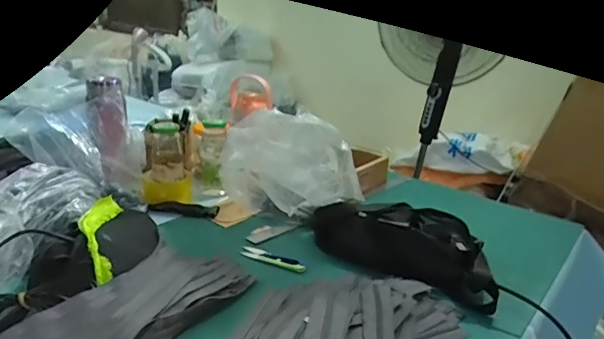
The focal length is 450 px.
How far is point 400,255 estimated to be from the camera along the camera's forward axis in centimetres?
69.6

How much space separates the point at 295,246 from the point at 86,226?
323 mm

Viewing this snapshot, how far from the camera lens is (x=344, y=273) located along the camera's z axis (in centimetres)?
69.8

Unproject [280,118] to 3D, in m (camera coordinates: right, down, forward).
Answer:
(-0.035, -0.083, 0.730)

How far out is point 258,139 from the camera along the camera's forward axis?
0.743 meters

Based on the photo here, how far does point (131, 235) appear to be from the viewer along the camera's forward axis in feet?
2.118

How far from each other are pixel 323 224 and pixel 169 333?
0.967ft

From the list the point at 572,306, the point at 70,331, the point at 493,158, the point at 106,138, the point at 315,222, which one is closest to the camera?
the point at 70,331

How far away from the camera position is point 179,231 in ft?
2.719

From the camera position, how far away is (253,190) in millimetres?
889

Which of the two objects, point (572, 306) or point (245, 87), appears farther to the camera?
point (572, 306)

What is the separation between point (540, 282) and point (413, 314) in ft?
2.386

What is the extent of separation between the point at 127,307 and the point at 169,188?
0.394 m

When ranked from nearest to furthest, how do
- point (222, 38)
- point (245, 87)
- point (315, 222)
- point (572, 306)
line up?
point (315, 222) < point (245, 87) < point (572, 306) < point (222, 38)

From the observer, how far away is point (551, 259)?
108.5 centimetres

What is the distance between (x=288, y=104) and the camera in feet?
8.347

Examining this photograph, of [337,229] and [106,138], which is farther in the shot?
[106,138]

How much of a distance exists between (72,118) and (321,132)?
46.9cm

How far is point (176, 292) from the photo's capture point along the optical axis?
57.7cm

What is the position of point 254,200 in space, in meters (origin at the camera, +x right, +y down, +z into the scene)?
(-0.092, 0.060, 0.872)

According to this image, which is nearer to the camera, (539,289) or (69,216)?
(69,216)

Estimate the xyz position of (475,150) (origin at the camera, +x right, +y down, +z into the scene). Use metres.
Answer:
(0.700, -0.076, 1.825)

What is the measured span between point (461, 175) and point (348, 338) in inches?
63.19
